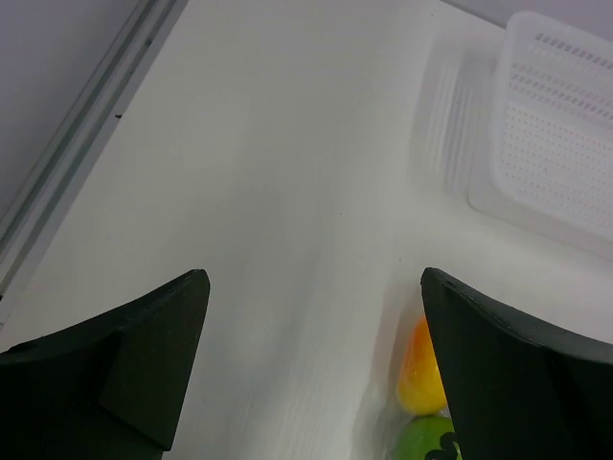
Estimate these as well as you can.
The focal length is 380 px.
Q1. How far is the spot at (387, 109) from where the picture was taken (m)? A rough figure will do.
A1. Approximately 0.49m

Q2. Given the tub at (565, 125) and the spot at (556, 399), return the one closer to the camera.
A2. The spot at (556, 399)

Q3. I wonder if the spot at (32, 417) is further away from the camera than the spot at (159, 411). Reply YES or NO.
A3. NO

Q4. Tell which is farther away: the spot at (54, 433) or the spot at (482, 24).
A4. The spot at (482, 24)

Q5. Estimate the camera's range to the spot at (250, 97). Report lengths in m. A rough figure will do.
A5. Approximately 0.45m

